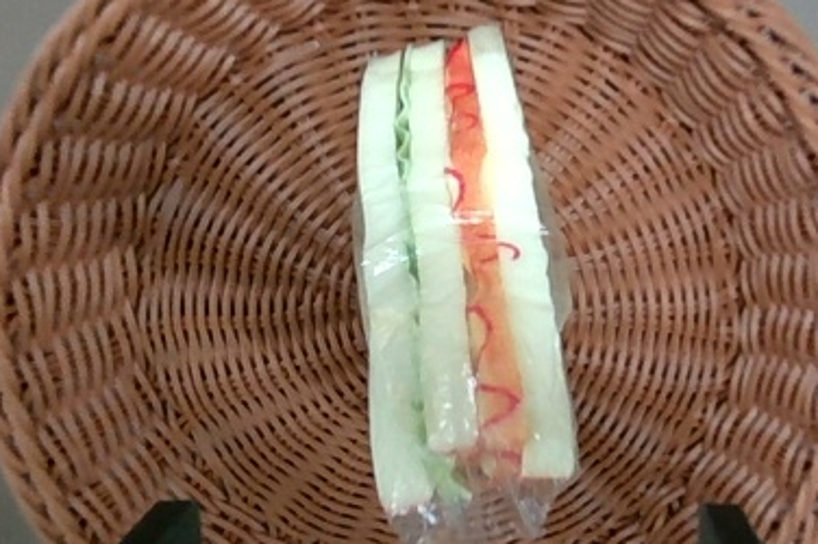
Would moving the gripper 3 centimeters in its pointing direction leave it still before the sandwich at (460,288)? yes
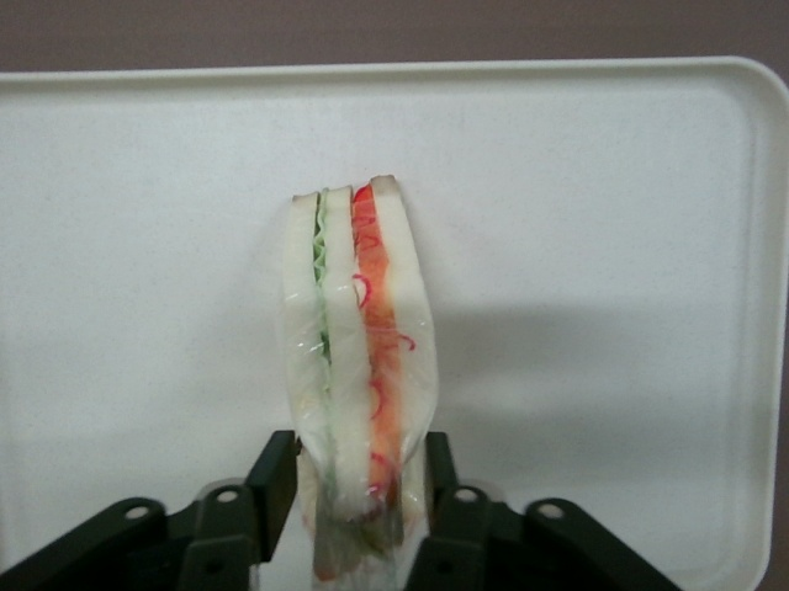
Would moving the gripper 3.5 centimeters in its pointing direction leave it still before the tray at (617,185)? yes
